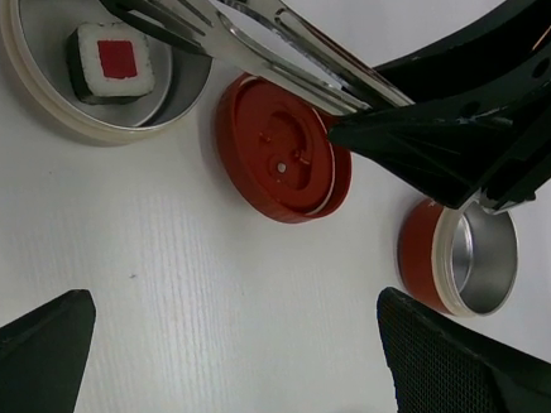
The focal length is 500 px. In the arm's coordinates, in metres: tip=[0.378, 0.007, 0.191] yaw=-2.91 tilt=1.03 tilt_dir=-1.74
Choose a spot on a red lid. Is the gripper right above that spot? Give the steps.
Red lid: pixel (284, 167)
Going straight down, the gripper lands at: (80, 280)
Error right in the image ~ 0.137 m
Error up in the image ~ 0.077 m
Image right, in the arm's axes = (cos(yaw), sin(yaw)) = (cos(-2.91), sin(-2.91)) = (-0.973, -0.230)
Image up, in the arm's axes = (-sin(yaw), cos(yaw)) = (0.230, -0.973)
Move = error right * image right + error up * image up = 0.137 * (-0.973, -0.230) + 0.077 * (0.230, -0.973) = (-0.116, -0.106) m
Goal = tip + move = (0.378, 0.007) + (-0.116, -0.106) = (0.262, -0.099) m
Distance to move = sqrt((-0.116)**2 + (-0.106)**2) = 0.157 m
Lined up (within 0.02 m)? 0.157 >= 0.02, so no
